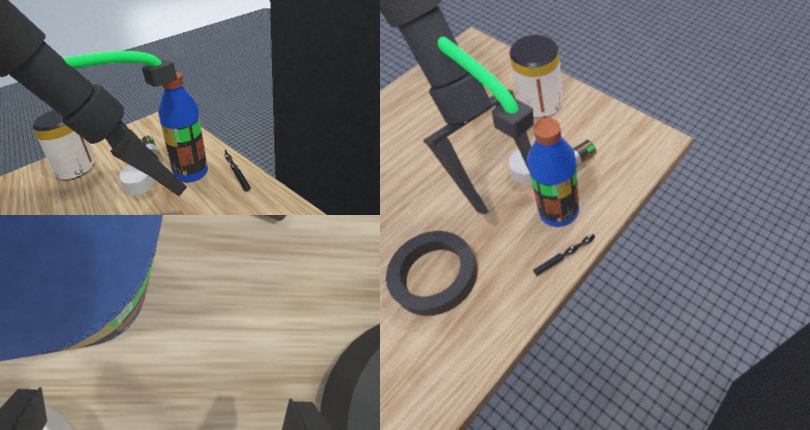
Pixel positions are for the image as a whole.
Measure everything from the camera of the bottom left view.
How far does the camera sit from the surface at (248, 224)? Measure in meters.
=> Roughly 0.183 meters.
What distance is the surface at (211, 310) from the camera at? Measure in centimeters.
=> Roughly 17.8 centimeters.
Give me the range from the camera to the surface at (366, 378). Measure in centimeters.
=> Roughly 16.3 centimeters.
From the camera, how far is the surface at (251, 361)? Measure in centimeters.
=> Roughly 18.0 centimeters.
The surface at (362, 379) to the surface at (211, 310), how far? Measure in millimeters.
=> Roughly 78 millimeters.
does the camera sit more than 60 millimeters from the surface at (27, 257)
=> No.
